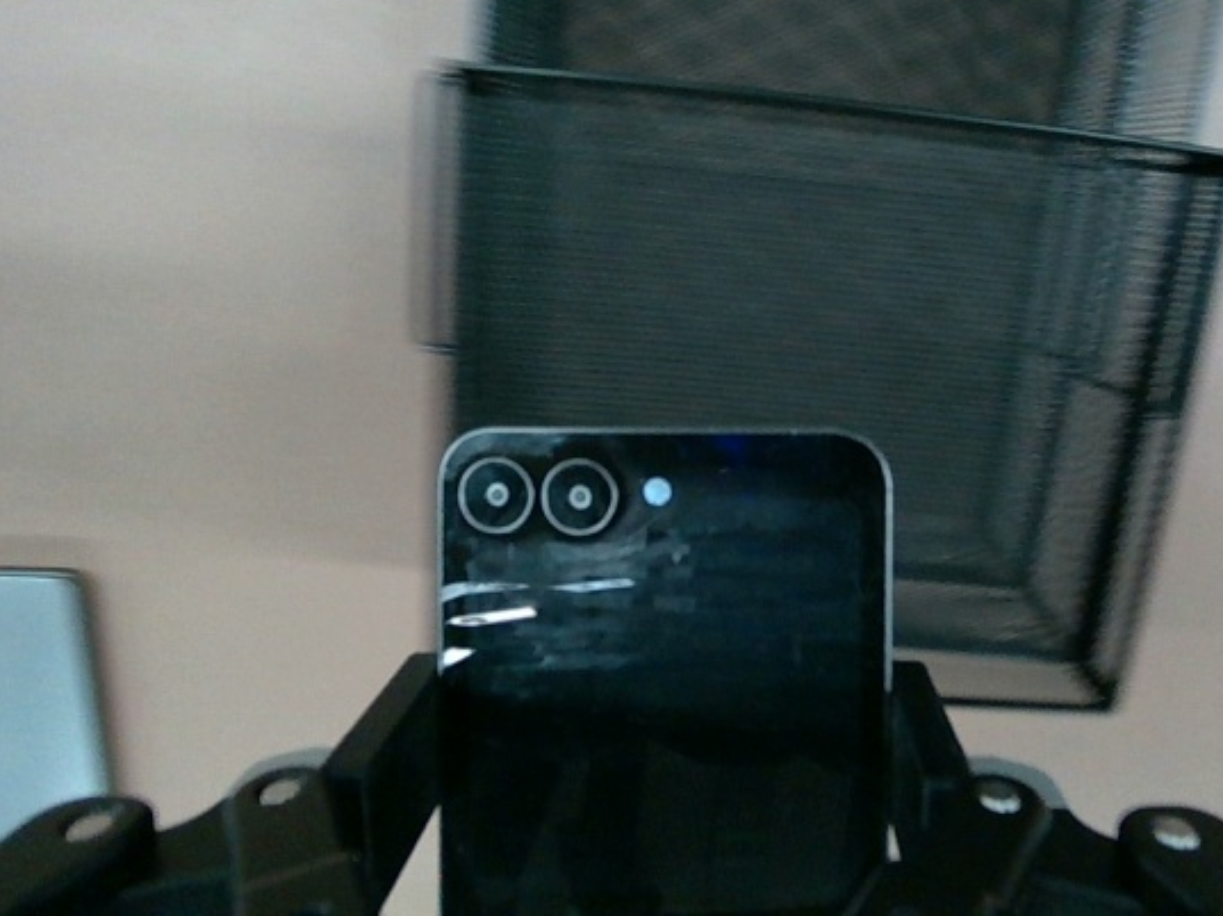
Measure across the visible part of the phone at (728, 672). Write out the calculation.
True size ≈ 7.3 cm
Edges: (440, 672), (889, 672)
Size in the image = 889 - 440 = 449 px
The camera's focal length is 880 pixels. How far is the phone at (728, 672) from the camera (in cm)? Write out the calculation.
Depth = focal length * true size / size in the image = 880 * 7.3 / 449 = 14.3 cm
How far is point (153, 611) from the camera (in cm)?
45.7
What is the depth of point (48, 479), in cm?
43.8
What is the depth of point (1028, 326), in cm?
42.9
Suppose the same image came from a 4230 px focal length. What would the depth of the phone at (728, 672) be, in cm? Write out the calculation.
Depth = focal length * true size / size in the image = 4230 * 7.3 / 449 = 68.8 cm
